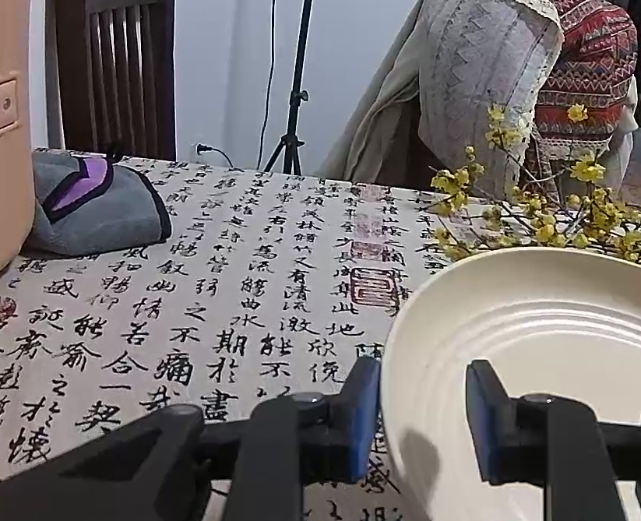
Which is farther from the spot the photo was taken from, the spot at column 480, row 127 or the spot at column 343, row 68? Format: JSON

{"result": "spot at column 343, row 68"}

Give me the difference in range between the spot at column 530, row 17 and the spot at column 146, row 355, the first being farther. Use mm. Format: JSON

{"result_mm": 609}

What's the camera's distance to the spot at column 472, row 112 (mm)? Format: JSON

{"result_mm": 984}

